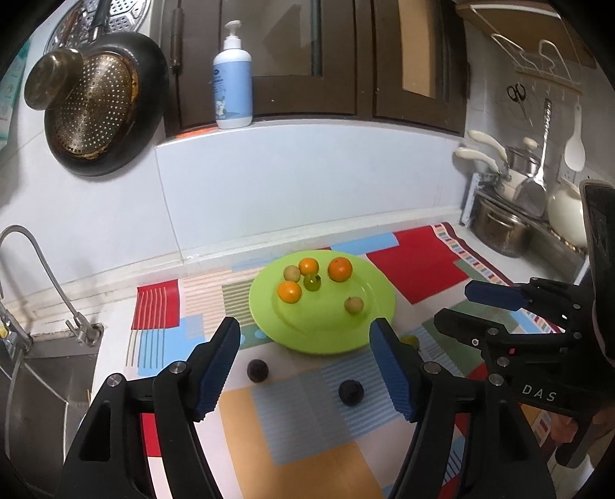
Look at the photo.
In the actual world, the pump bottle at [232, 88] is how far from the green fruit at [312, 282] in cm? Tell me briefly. Roughly 31.8cm in a straight line.
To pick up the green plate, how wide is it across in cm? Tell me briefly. About 21.5cm.
